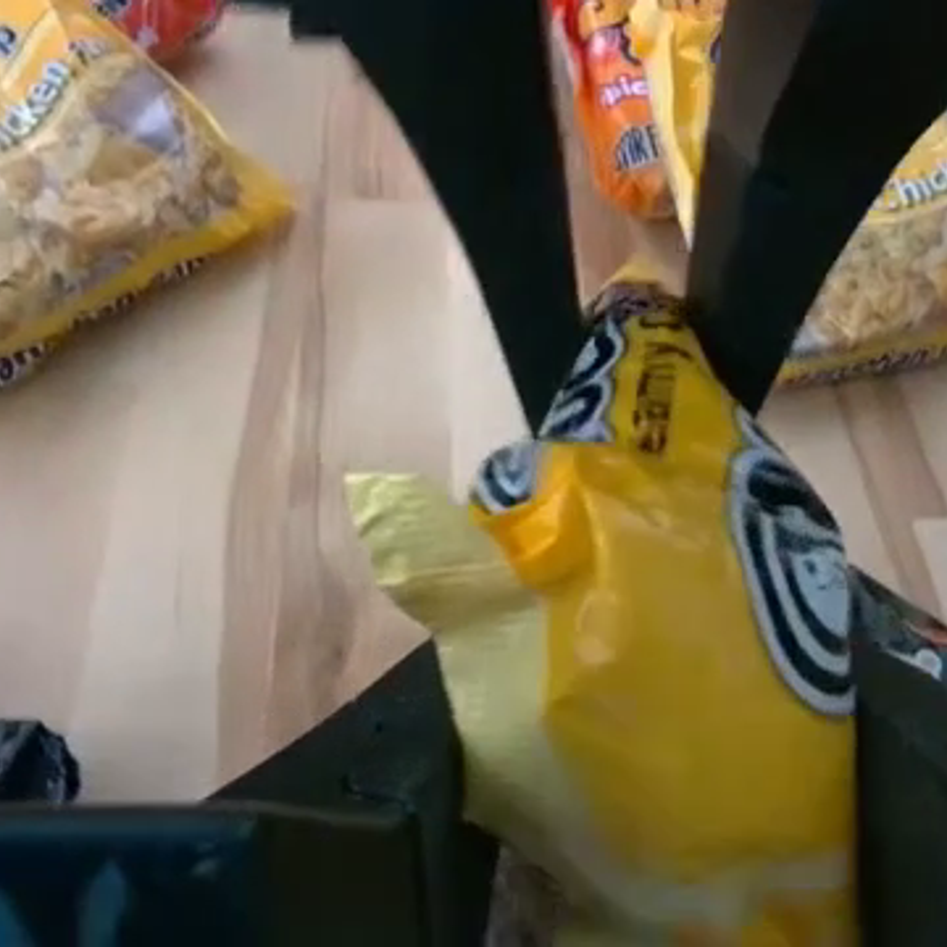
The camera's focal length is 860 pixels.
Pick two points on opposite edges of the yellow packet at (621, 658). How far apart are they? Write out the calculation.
Real span ~ 4.0 cm
Edges: (460, 722), (852, 569)
Apparent span = sqrt((852 - 460)**2 + (722 - 569)**2) = 421 px
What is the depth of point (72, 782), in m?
0.17
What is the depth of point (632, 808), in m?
0.07
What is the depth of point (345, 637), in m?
0.21
